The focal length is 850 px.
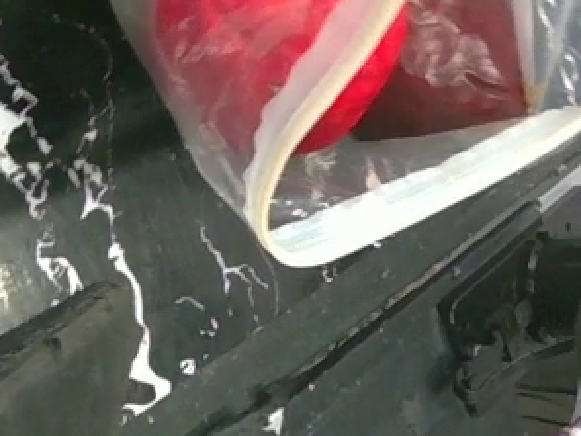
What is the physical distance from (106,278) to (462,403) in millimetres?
231

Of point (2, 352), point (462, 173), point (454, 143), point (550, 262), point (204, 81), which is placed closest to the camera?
point (2, 352)

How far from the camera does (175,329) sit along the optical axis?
0.32 m

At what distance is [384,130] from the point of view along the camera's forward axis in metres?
0.29

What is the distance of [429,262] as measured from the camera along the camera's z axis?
0.44 meters

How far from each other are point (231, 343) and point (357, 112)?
128 millimetres

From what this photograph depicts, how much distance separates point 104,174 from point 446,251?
22.1 centimetres

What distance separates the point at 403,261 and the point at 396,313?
27 millimetres

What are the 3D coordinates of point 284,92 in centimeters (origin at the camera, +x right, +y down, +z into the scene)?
(-0.1, -2.7, 18.4)

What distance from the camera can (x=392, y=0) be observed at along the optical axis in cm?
16.0

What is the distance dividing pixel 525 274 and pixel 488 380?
69 mm

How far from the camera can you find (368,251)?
1.324ft

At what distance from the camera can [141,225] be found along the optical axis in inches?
12.14

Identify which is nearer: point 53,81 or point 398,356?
point 53,81

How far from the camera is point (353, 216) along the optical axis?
22.1 cm

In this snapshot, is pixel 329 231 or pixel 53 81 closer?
pixel 329 231

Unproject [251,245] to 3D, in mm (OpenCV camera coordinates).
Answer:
(-15, 11, 347)

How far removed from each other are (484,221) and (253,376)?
198 mm

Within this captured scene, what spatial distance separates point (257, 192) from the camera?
7.42 inches

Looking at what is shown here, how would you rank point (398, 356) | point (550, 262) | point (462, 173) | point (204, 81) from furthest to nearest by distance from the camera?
point (550, 262) → point (398, 356) → point (462, 173) → point (204, 81)

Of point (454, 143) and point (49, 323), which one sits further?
point (454, 143)

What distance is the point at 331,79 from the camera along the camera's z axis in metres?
0.17

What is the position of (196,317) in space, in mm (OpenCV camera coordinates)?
(-34, 38, 325)
